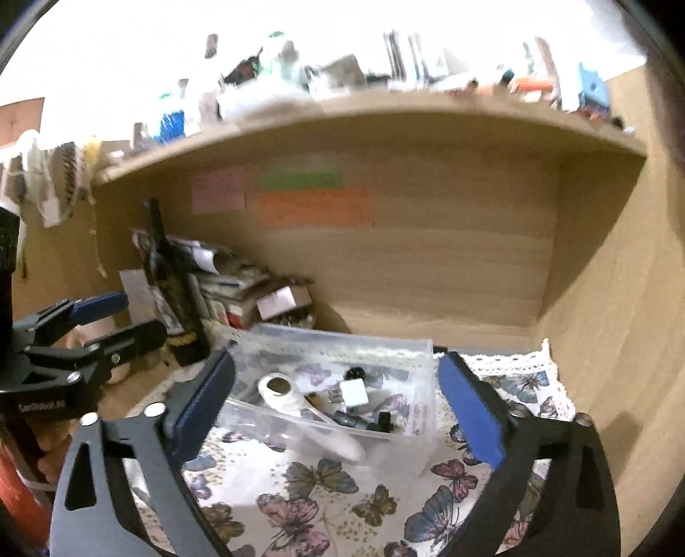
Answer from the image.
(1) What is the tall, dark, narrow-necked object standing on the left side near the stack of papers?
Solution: It is a dark glass bottle with a label.
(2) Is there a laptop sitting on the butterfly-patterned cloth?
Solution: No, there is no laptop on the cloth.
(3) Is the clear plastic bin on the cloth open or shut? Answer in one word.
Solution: Open
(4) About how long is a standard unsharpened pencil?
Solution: A standard unsharpened pencil is about 19 centimetres, or 7.5 inches, long.
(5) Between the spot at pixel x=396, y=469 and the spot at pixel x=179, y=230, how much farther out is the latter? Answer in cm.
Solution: Approximately 31.2 centimeters.
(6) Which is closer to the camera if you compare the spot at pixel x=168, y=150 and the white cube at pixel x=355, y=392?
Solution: The spot at pixel x=168, y=150.
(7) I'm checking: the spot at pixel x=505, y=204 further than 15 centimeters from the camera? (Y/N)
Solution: Y.
